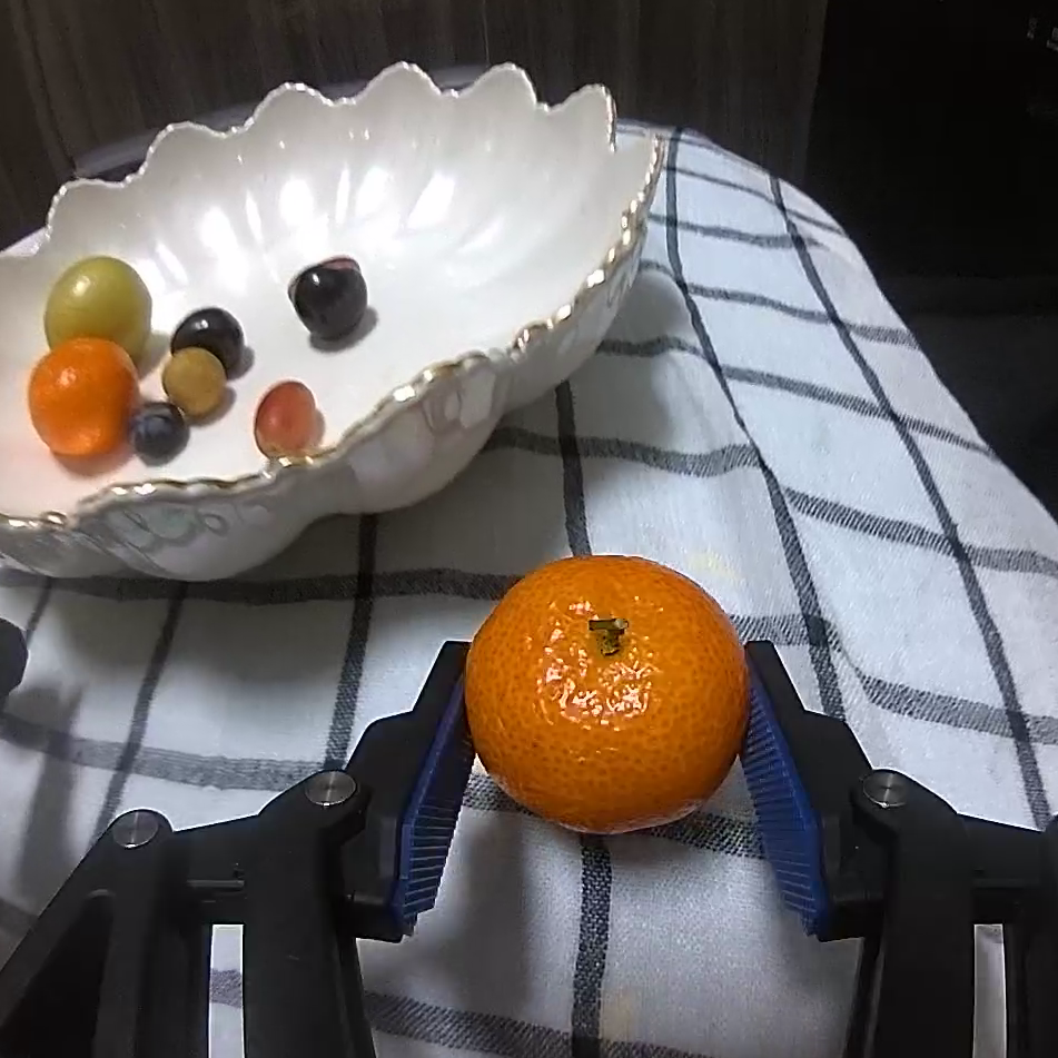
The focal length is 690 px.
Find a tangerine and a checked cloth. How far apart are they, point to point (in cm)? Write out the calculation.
Tangerine: pixel (605, 678), depth ≈ 9.1 cm
Checked cloth: pixel (760, 432), depth ≈ 20.0 cm
Difference in the image plane ≈ 6.1 cm
Depth difference = 20.0 − 9.1 = 10.9 cm
Distance = √(difference in the image plane² + depth difference²) = √(6.1² + 10.9²) = 12.5 cm
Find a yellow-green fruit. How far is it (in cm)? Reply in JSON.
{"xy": [98, 296], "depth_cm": 19.8}
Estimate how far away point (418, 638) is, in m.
0.161
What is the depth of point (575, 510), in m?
0.186
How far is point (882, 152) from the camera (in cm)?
62.3
